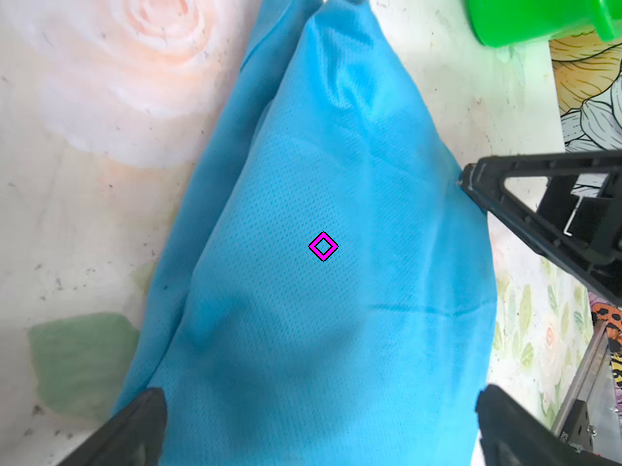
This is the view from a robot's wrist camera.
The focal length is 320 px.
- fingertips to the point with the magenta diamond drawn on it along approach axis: 1.9in
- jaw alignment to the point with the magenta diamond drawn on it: right by 0.1in and up by 0.9in
